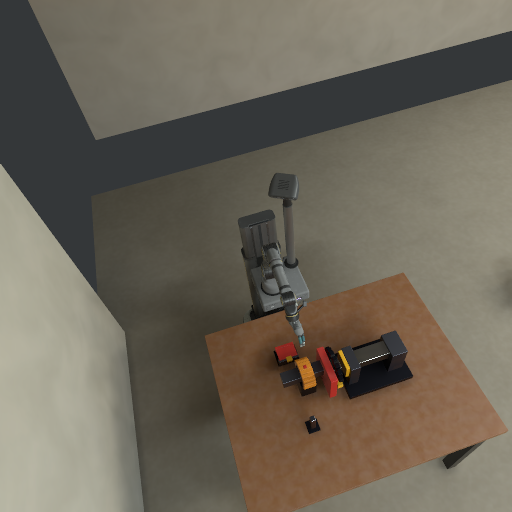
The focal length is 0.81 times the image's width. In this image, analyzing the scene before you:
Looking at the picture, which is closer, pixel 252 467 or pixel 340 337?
pixel 252 467

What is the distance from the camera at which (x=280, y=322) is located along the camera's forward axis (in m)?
2.391

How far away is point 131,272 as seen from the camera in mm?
3773

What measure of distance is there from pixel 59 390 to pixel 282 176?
145.4cm

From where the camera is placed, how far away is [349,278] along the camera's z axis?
3.484 metres

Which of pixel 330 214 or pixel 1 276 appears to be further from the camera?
pixel 330 214

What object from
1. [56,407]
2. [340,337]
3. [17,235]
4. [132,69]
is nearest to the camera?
[56,407]

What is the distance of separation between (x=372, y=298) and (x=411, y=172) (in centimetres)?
224.9

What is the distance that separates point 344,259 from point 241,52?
284.4 cm

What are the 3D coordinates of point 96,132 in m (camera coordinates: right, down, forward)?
(-1.927, -1.492, 5.057)

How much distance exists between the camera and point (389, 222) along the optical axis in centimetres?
381.4

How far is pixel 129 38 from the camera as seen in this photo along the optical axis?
4396 mm

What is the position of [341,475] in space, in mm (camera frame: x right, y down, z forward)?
(384, 985, 1878)

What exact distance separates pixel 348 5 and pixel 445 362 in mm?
4330

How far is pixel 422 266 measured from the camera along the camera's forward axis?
11.418 ft

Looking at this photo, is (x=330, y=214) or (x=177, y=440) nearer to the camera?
(x=177, y=440)

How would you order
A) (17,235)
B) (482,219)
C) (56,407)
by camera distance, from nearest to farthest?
(56,407) < (17,235) < (482,219)

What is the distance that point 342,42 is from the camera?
5.113 m

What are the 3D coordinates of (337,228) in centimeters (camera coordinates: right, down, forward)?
(74.7, -25.2, 383.6)

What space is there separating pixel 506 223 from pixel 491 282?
687mm

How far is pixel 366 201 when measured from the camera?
13.147ft

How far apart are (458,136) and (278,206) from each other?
211.9 centimetres

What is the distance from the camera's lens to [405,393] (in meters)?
2.071
